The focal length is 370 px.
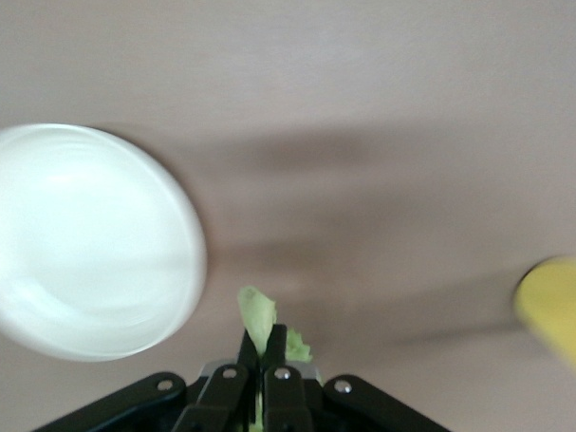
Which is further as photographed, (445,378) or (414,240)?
(445,378)

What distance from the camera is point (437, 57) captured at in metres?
0.260

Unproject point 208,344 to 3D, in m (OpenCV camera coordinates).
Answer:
(-0.075, 0.120, 0.344)

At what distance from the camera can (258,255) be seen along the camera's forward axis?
12.34 inches

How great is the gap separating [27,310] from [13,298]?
16mm

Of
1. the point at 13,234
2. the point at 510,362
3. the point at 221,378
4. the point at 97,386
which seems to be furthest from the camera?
the point at 97,386

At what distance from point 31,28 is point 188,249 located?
0.656 feet

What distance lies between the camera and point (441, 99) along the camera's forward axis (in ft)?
0.880

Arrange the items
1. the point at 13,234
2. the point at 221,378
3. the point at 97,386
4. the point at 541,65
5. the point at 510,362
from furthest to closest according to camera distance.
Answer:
the point at 97,386 → the point at 510,362 → the point at 13,234 → the point at 541,65 → the point at 221,378

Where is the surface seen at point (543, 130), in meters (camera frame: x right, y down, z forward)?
(0.192, -0.064, 0.271)

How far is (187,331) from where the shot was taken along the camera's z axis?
341 millimetres

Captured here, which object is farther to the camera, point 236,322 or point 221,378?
point 236,322

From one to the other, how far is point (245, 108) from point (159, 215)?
0.362ft

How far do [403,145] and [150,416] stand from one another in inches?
9.63

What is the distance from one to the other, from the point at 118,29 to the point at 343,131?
182mm

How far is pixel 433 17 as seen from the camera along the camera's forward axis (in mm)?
252

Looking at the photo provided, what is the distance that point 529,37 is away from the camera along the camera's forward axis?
253 millimetres

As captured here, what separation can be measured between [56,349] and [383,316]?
1.011 ft

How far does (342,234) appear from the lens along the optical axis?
0.303 metres

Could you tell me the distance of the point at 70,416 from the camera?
0.098 meters

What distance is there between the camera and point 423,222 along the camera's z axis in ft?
0.974

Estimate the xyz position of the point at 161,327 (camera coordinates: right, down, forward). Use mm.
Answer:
(-110, 97, 321)

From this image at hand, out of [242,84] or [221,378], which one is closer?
[221,378]
